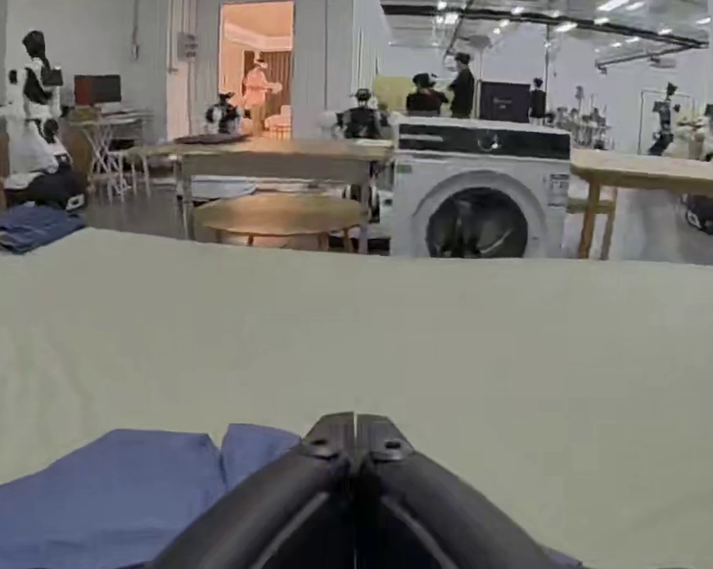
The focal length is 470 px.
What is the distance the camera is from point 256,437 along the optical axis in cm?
42.5

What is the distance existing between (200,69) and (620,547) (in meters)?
6.963

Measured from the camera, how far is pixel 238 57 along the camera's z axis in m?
6.219

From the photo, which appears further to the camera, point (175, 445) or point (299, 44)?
point (299, 44)

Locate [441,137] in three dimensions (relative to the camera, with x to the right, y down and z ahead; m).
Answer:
(0.269, -0.455, 1.388)

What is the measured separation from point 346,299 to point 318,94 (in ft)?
19.002

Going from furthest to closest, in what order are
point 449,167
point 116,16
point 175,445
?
point 116,16
point 449,167
point 175,445

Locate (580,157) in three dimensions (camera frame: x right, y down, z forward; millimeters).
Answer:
(825, -444, 1530)

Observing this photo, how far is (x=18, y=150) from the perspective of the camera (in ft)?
12.700

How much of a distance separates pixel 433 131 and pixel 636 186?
0.723m

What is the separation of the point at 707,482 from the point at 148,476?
0.524 m

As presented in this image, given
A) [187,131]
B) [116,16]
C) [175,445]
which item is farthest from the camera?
[187,131]

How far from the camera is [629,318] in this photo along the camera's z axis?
0.713m

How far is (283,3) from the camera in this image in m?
5.613

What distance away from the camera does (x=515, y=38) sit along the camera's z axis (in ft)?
22.770

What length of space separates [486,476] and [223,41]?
6905 mm

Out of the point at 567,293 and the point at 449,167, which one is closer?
the point at 567,293

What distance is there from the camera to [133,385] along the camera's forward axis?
1.651 ft

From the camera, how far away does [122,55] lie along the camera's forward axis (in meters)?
5.261

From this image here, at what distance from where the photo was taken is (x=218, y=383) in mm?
530

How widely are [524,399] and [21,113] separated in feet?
13.156

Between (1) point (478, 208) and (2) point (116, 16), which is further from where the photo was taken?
(2) point (116, 16)

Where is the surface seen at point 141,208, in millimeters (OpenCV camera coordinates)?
(-1895, -622, 3772)
